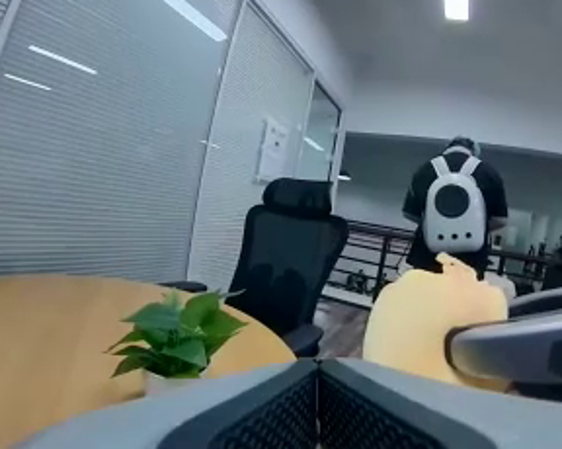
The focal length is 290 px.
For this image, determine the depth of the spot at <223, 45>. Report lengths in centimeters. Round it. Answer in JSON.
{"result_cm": 164}
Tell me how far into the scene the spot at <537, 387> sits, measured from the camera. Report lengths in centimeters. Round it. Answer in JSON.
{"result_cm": 11}
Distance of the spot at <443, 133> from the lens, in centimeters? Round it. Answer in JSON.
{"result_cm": 301}
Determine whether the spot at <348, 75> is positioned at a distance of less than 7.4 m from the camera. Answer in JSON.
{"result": true}
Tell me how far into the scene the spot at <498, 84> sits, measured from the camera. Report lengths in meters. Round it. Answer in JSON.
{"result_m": 2.64}
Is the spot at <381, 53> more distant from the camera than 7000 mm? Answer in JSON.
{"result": false}
